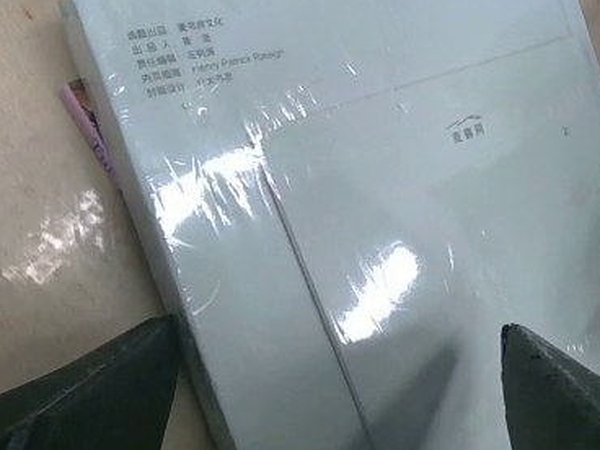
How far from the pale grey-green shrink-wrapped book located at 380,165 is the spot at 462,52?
1.7 inches

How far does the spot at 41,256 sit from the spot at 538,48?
5.8 inches

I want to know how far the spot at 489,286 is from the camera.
6.5 inches

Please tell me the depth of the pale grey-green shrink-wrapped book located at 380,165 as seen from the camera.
6.2 inches

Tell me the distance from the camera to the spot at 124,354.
4.8 inches

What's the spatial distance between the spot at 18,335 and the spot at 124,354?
1.4 inches

